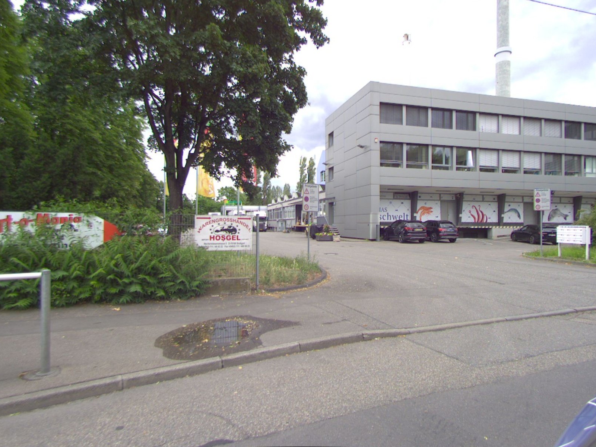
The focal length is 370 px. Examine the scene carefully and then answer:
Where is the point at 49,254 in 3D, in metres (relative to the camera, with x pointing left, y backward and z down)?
(4.07, -6.13, 0.49)

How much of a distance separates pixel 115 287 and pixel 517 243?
28378 millimetres

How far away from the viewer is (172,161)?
927 cm

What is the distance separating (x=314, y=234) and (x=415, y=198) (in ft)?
32.2

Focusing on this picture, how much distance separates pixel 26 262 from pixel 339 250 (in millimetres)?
16281

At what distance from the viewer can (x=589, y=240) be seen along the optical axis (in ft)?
59.8

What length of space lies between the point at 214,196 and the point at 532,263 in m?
14.8

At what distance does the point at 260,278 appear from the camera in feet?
29.4

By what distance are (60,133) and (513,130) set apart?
37161 millimetres

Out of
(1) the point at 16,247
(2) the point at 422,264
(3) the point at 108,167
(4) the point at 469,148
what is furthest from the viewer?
(4) the point at 469,148

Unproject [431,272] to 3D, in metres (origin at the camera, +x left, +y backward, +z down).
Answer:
(-4.55, -12.50, 1.58)

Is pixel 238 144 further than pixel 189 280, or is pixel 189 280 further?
pixel 238 144

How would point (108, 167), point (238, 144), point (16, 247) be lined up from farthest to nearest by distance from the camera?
point (108, 167)
point (238, 144)
point (16, 247)

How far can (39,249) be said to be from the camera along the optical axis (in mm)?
6077

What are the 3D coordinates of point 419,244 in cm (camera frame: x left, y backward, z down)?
(-841, -2535, 140)

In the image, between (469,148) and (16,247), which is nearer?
(16,247)

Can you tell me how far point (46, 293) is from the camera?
6.07 metres

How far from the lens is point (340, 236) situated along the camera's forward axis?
118ft

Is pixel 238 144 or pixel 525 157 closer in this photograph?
pixel 238 144

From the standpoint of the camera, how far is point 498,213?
36.3 metres

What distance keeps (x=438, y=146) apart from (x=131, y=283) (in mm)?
31357

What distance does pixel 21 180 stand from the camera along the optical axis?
23.3 ft

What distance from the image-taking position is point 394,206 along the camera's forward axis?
3357 centimetres
